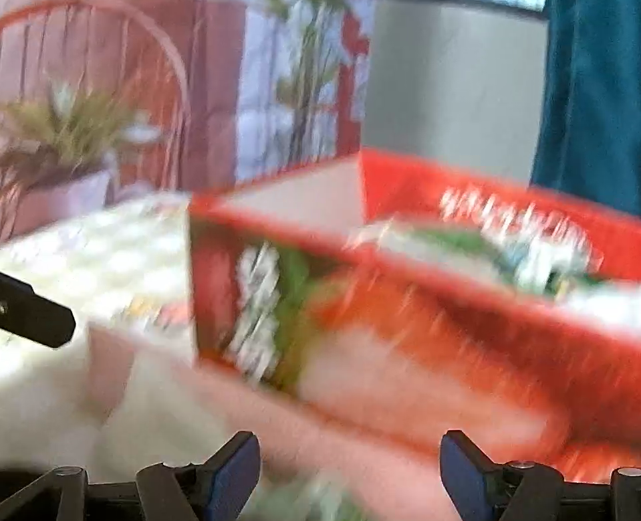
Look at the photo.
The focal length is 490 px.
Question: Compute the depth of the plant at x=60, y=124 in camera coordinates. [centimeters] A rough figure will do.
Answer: 57 cm

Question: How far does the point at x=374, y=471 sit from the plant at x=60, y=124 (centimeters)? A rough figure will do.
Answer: 58 cm

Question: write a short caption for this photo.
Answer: gripper near a table by a curtain

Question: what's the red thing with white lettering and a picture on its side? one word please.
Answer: box

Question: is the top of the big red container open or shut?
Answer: open at the top

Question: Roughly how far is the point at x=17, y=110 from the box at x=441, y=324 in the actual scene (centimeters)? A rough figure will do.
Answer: 57 cm

